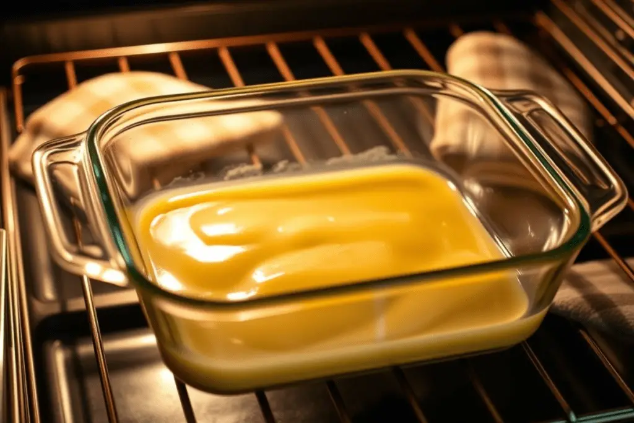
The camera sees the plaid kitchen towel at column 143, row 138 at a depth of 59.6 cm.
